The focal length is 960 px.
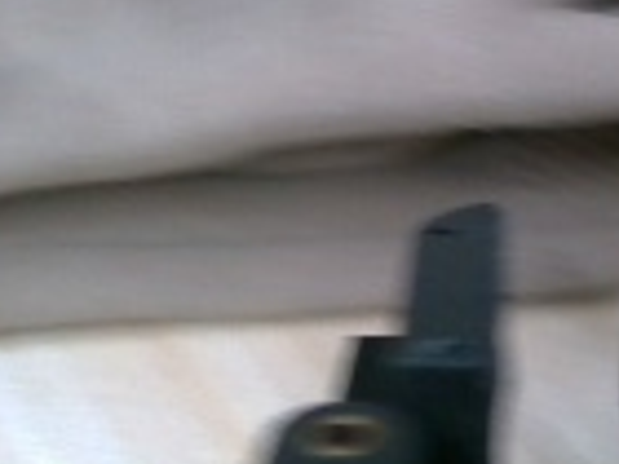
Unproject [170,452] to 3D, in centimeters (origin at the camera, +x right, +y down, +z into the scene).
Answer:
(-1.9, 3.2, 14.6)

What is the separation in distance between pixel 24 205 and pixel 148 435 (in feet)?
0.143

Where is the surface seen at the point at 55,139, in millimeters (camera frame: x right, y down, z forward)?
(-33, -13, 136)

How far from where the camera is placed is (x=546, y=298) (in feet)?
0.445

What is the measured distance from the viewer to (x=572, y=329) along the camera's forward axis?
0.131 metres

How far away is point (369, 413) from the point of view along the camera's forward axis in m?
0.071

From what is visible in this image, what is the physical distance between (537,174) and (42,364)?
82mm

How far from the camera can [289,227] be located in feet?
0.487

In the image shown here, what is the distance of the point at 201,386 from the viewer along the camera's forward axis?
15.0cm

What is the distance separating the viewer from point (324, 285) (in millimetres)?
143

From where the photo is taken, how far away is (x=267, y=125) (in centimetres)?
12.4

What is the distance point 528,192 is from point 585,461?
1.54 inches

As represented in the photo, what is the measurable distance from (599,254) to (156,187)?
71mm

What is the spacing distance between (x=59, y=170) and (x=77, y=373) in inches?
1.41

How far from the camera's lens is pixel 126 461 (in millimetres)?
147

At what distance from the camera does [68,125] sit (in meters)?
0.136

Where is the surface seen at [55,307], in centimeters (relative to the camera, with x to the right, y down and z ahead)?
(-3.8, 1.2, 15.7)
